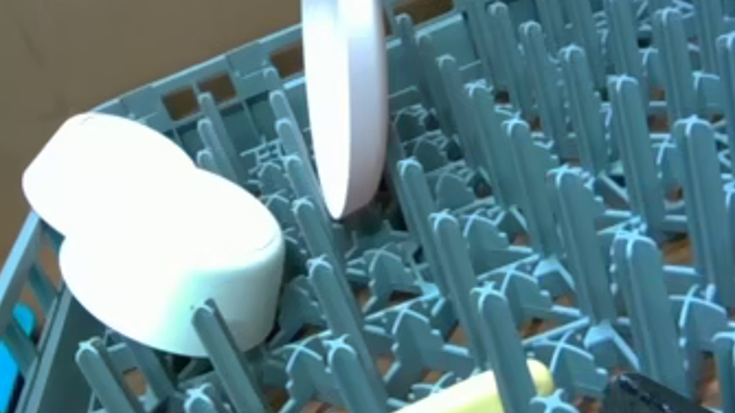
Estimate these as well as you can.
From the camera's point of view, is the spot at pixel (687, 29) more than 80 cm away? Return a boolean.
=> false
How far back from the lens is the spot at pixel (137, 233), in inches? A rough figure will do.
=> 13 in
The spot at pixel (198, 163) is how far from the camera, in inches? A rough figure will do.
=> 21 in
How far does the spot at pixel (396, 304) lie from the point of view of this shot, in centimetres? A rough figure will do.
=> 40 cm
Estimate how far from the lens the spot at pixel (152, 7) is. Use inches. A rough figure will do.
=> 22 in
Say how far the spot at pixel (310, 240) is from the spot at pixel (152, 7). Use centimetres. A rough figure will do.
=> 26 cm
